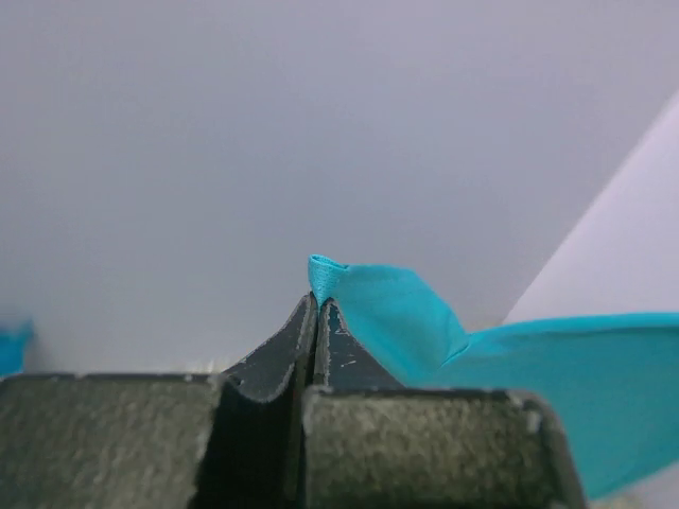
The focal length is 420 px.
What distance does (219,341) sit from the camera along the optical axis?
2.146 ft

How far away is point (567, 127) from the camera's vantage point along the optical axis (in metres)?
0.651

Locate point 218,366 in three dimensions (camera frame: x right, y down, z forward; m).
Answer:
(-0.200, 0.182, 0.689)

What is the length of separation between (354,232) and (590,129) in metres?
0.432

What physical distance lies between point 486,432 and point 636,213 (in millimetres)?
886

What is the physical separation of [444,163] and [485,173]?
91 millimetres

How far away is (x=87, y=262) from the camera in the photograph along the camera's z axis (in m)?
0.478

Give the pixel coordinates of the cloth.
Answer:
(387,309)

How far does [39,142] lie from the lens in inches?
14.99

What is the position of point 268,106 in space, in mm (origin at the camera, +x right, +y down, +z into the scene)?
(-74, -162, 445)

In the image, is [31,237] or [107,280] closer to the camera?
[31,237]

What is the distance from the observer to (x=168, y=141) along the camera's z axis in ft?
1.400

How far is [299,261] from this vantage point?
60.9cm

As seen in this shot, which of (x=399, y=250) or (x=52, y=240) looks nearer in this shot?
(x=52, y=240)

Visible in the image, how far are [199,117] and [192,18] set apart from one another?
3.59 inches

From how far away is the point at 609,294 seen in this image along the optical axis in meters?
0.781

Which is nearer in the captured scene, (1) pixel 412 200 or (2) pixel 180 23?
(2) pixel 180 23

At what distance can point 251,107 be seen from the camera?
43.7cm
